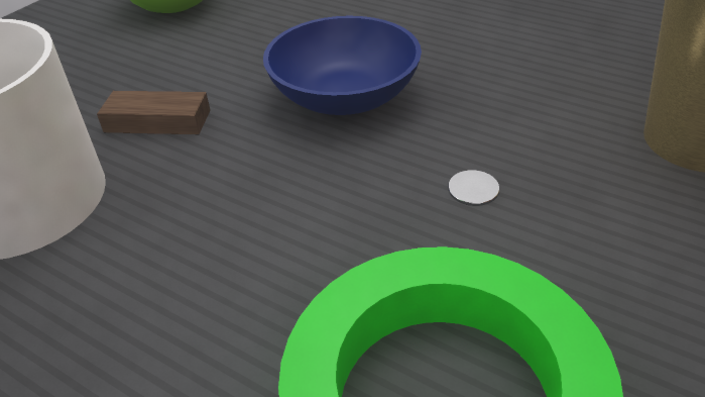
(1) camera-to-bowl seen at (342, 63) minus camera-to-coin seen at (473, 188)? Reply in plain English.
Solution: by 4in
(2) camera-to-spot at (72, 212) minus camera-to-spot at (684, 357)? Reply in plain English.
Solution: by 3in
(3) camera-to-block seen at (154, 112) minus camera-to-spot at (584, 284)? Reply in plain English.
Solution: by 4in
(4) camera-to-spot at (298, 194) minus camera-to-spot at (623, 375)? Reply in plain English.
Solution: by 3in
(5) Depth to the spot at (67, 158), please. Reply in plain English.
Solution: The camera is 12in from the spot at (67, 158).
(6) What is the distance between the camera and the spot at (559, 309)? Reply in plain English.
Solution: 9in from the camera.
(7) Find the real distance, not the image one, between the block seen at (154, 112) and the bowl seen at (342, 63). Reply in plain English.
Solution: About 5in.
